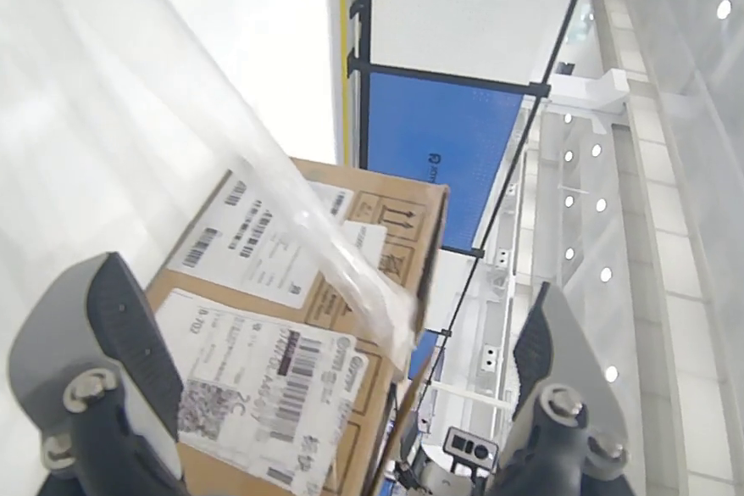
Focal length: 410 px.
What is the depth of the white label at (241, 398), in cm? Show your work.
Physical size: about 7.3 cm
Opposite edges: (220, 459), (269, 318)
Size in the image = sqrt((269 - 220)^2 + (459 - 318)^2) = 149 px
Depth = focal length * physical size / size in the image = 410 * 7.3 / 149 = 20.1 cm
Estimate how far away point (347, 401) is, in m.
0.19
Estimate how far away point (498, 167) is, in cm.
266.9
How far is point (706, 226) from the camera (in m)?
4.63
